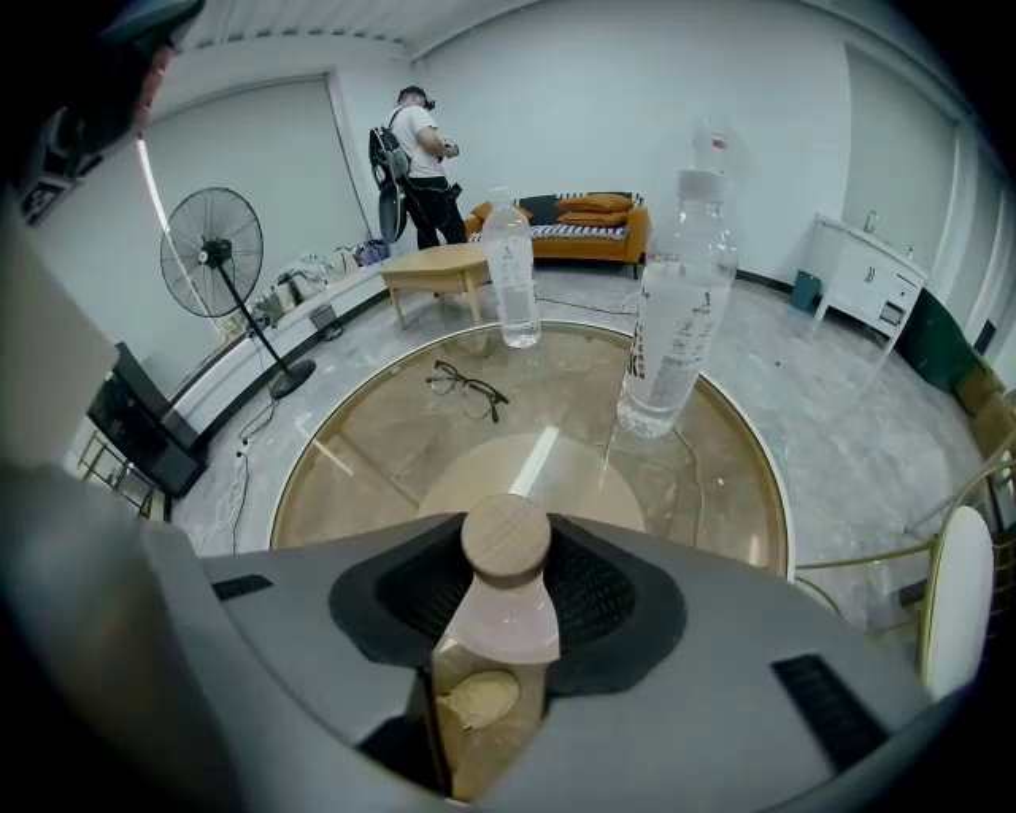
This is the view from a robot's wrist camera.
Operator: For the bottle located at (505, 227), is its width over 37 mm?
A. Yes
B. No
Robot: A. Yes
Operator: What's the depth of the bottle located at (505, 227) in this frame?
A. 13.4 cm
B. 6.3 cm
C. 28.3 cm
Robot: C. 28.3 cm
